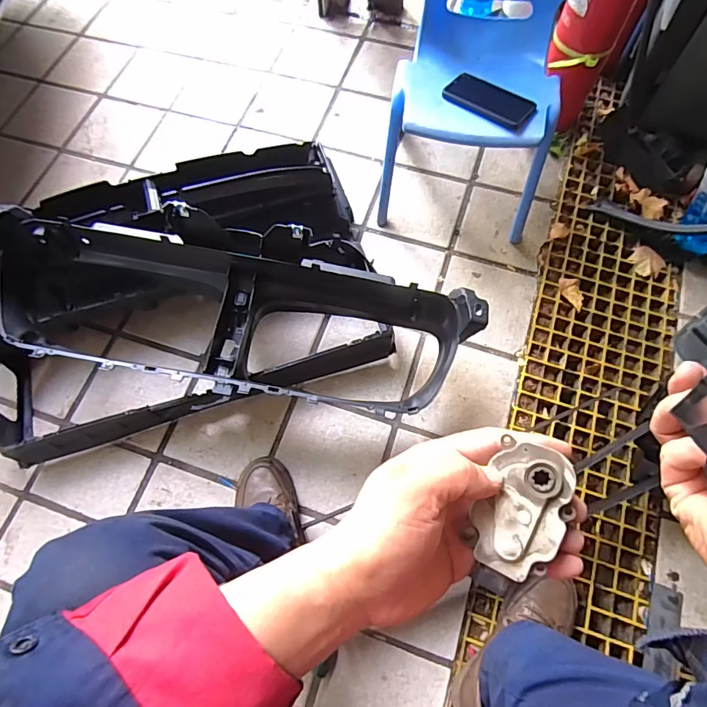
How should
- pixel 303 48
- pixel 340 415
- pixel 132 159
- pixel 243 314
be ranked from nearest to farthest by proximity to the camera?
pixel 243 314 < pixel 340 415 < pixel 132 159 < pixel 303 48

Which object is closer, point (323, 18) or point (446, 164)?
point (446, 164)

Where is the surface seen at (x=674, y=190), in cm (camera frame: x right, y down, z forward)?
(78.1, -39.8, 109.9)

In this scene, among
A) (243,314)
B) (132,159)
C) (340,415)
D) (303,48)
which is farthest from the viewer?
(303,48)

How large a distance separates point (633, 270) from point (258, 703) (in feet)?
3.702

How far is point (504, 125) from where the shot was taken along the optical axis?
2.701 ft

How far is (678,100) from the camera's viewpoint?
1.054 meters

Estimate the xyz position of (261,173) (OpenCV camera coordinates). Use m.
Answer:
(-0.185, -0.363, 0.909)

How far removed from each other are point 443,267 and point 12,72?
4.559ft

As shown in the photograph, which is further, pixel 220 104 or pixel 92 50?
pixel 92 50

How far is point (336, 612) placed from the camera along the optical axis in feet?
0.816

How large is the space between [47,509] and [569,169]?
1.401m

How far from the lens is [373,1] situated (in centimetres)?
138.2

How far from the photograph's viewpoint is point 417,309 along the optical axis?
835 mm

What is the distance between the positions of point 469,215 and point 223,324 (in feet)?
2.117

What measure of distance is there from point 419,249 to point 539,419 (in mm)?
465

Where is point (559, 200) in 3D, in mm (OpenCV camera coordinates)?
(505, -375, 1105)

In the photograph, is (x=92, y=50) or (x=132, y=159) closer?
(x=132, y=159)

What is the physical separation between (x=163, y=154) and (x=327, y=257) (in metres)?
0.596

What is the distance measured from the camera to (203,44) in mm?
1395

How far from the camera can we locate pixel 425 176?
3.777 ft

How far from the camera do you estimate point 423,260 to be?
3.458 feet

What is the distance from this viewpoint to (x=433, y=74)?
0.879 metres
